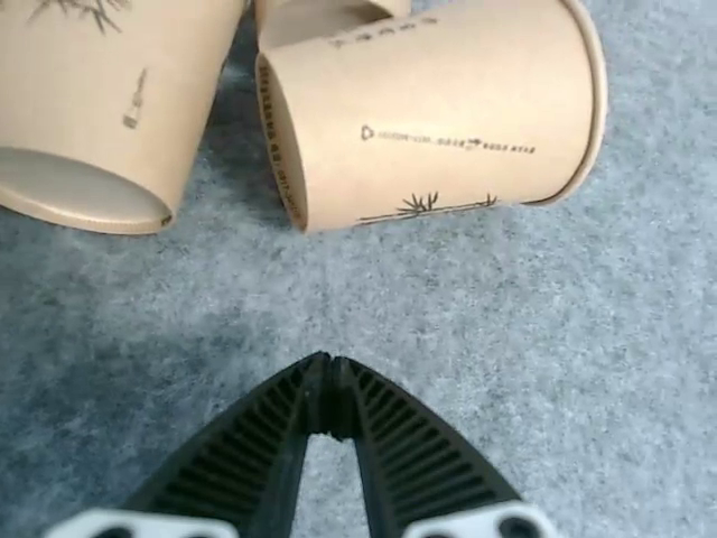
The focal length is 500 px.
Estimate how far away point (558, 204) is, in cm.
21.0
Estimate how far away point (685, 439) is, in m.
0.18
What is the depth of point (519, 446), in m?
0.17
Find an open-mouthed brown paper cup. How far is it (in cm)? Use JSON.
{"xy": [468, 105], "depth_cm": 13.6}
